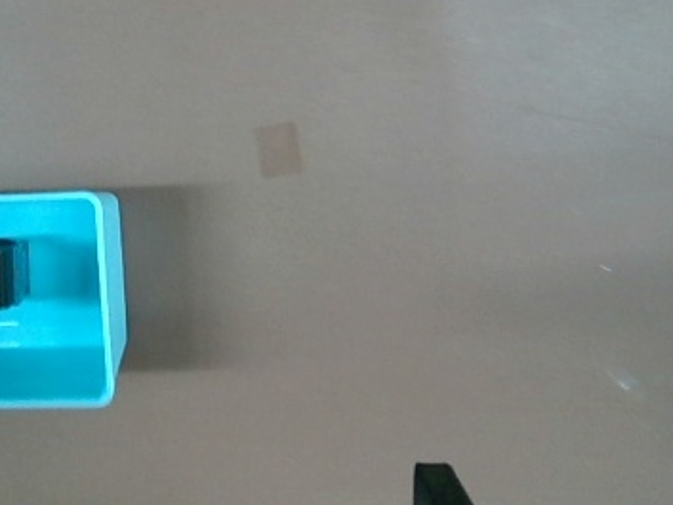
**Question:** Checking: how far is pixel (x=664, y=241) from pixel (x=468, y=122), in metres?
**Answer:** 0.132 m

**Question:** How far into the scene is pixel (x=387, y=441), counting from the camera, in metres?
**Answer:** 0.454 m

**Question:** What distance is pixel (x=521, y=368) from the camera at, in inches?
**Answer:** 17.8 in

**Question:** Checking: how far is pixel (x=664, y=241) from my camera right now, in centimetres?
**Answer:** 44.6 cm

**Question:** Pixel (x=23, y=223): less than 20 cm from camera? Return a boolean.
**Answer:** false

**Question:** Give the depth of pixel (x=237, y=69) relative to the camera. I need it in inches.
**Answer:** 16.0 in

